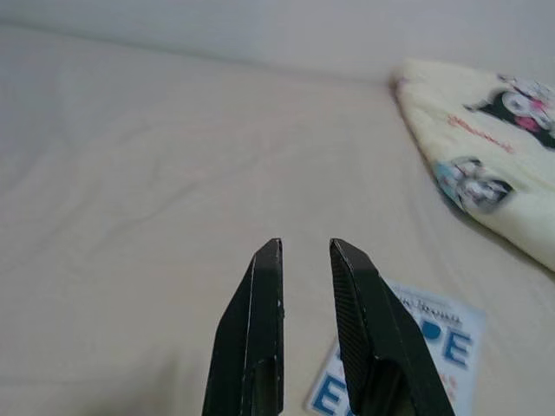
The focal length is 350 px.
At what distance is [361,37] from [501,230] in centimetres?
54.9

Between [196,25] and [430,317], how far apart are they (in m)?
0.79

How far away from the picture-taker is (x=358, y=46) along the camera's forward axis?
86.0 centimetres

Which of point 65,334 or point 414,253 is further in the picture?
point 414,253

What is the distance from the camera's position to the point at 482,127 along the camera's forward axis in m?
0.75

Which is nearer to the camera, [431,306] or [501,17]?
[431,306]

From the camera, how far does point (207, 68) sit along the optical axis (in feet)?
2.74

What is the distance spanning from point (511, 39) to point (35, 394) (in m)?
1.11

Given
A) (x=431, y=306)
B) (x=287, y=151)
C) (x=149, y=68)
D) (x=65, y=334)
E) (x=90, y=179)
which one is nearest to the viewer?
(x=65, y=334)

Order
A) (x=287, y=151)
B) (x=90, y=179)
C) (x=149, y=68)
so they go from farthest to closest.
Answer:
1. (x=149, y=68)
2. (x=287, y=151)
3. (x=90, y=179)

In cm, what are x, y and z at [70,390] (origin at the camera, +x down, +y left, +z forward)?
(18.1, 20.2, 34.2)

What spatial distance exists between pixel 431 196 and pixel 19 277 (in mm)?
626

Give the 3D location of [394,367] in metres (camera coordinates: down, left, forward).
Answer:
(0.031, -0.022, 0.067)

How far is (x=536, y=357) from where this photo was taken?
44.8cm

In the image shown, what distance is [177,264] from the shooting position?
453 millimetres

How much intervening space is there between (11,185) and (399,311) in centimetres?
57.9

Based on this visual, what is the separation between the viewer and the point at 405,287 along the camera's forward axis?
47.4cm

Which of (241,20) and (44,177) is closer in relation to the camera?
(44,177)

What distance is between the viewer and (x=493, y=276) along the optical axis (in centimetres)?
53.0

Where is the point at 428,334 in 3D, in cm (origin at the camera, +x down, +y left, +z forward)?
(15.5, -17.9, 42.0)

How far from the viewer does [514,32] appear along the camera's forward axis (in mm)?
846

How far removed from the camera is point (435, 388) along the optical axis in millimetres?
63

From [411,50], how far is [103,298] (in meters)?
0.86
